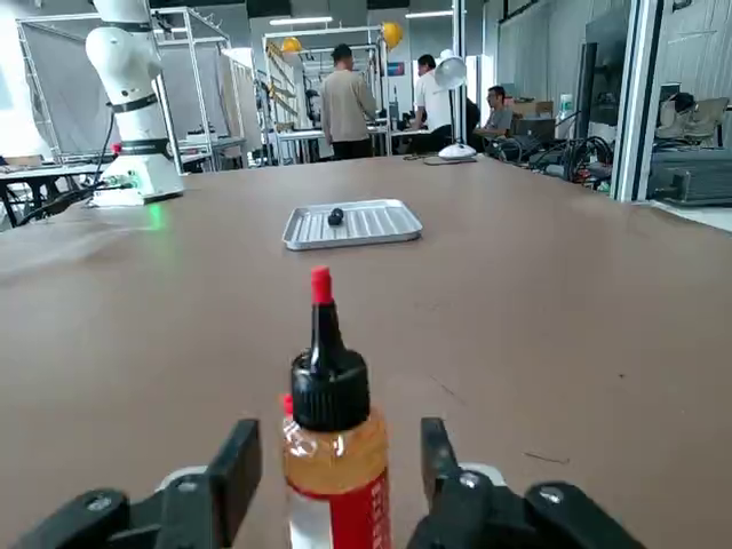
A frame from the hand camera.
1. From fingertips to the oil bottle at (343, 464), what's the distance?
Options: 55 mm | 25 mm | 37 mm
37 mm
